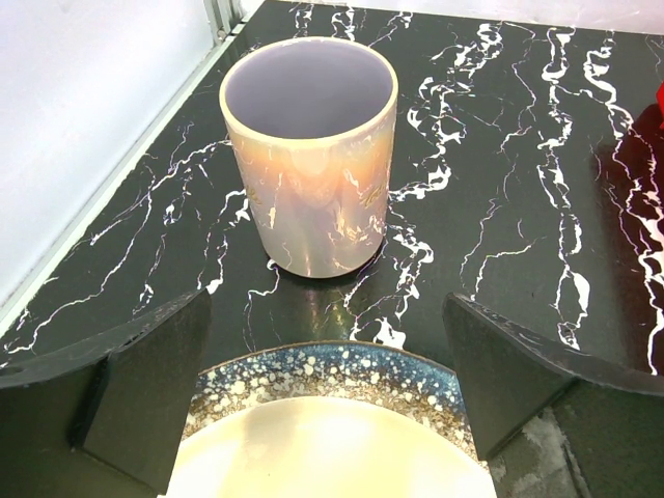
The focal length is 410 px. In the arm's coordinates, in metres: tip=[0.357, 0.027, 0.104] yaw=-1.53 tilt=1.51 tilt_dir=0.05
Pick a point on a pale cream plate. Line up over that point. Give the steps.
Pale cream plate: pixel (316, 446)
Spot straight below the gripper: (335, 379)
Error right in the image ≈ -0.009 m
Error up in the image ≈ -0.032 m
Image right, in the arm's axes = (cos(yaw), sin(yaw)) = (cos(-1.53), sin(-1.53)) = (0.041, -0.999)
Image up, in the arm's axes = (-sin(yaw), cos(yaw)) = (0.999, 0.041)
Move = error right * image right + error up * image up = -0.009 * (0.041, -0.999) + (-0.032) * (0.999, 0.041) = (-0.032, 0.008) m
Target = tip + move = (0.357, 0.027) + (-0.032, 0.008) = (0.325, 0.035) m
Length of the move = sqrt((-0.032)^2 + 0.008^2) = 0.033 m
Lined up to begin with (within 0.02 m)? 0.033 >= 0.02, so no
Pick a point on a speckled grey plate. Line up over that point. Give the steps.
Speckled grey plate: pixel (381, 376)
Spot straight below the gripper: (335, 379)
Error right in the image ≈ 0.024 m
Error up in the image ≈ 0.002 m
Image right, in the arm's axes = (cos(yaw), sin(yaw)) = (cos(-1.53), sin(-1.53)) = (0.041, -0.999)
Image up, in the arm's axes = (-sin(yaw), cos(yaw)) = (0.999, 0.041)
Move = error right * image right + error up * image up = 0.024 * (0.041, -0.999) + 0.002 * (0.999, 0.041) = (0.003, -0.024) m
Target = tip + move = (0.357, 0.027) + (0.003, -0.024) = (0.360, 0.003) m
Length of the move = sqrt(0.003^2 + (-0.024)^2) = 0.024 m
Lined up to begin with (within 0.02 m)? 0.024 >= 0.02, so no
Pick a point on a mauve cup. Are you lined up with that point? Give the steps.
Mauve cup: pixel (309, 103)
Spot straight below the gripper: (335, 379)
Error right in the image ≈ -0.013 m
Error up in the image ≈ 0.139 m
Image right, in the arm's axes = (cos(yaw), sin(yaw)) = (cos(-1.53), sin(-1.53)) = (0.041, -0.999)
Image up, in the arm's axes = (-sin(yaw), cos(yaw)) = (0.999, 0.041)
Move = error right * image right + error up * image up = -0.013 * (0.041, -0.999) + 0.139 * (0.999, 0.041) = (0.138, 0.019) m
Target = tip + move = (0.357, 0.027) + (0.138, 0.019) = (0.495, 0.046) m
Length of the move = sqrt(0.138^2 + 0.019^2) = 0.139 m
Lined up (within 0.02 m)? 0.139 >= 0.02, so no
